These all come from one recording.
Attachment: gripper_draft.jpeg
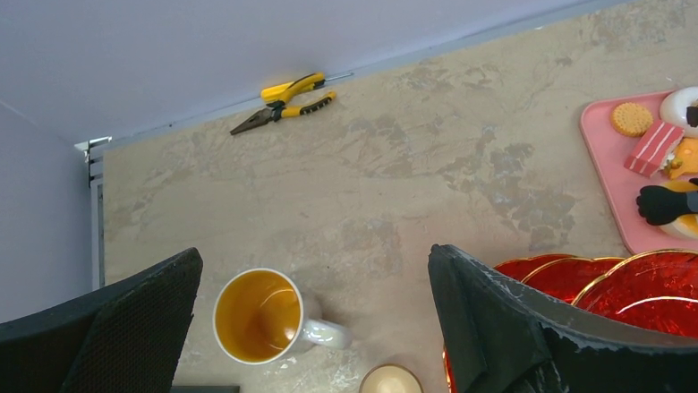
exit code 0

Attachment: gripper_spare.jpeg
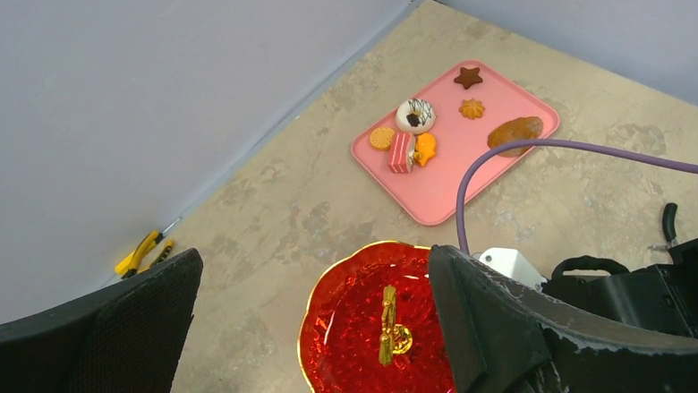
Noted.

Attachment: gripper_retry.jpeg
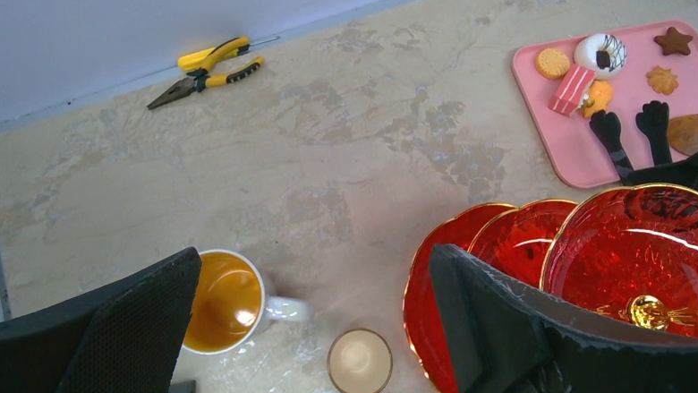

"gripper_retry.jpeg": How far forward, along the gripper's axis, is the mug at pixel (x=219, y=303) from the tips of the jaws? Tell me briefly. It's 112 mm.
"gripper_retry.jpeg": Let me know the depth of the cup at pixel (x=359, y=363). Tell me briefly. It's roughly 382 mm from the lens.
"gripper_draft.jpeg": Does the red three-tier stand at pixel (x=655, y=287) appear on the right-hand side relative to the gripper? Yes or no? Yes.
